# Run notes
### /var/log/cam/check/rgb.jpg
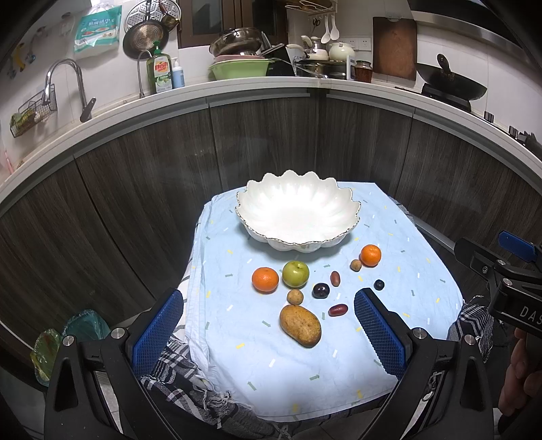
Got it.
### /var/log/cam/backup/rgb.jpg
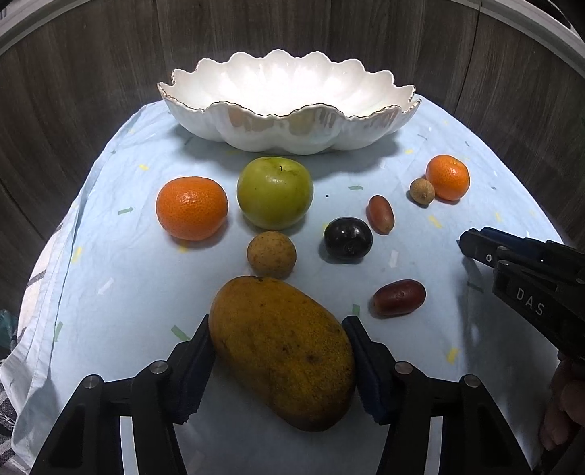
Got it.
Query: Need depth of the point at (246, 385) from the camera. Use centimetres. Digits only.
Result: 8.3
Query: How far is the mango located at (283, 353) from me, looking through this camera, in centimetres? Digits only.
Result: 8.1
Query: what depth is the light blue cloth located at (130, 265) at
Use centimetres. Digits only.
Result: 13.7
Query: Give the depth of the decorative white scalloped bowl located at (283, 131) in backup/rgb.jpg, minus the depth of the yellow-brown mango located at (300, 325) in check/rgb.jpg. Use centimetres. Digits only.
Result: -11.1
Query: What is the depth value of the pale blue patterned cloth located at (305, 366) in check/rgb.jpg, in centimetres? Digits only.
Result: 25.0
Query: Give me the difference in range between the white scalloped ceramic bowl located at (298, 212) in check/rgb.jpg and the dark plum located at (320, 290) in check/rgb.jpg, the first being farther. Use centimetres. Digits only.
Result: 19.3
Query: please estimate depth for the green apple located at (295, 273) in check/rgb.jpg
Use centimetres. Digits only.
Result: 34.1
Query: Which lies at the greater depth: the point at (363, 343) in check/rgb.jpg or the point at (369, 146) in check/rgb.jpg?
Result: point at (369, 146) in check/rgb.jpg
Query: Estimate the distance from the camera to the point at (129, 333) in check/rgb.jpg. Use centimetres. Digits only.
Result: 6.5
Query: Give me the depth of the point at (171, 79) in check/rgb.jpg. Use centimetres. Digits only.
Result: 67.5
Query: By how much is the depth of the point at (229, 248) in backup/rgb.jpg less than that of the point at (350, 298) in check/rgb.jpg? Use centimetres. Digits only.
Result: 18.4
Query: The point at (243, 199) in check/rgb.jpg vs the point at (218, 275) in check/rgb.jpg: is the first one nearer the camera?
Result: Nope.
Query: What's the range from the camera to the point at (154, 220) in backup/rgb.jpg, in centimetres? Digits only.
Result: 16.3
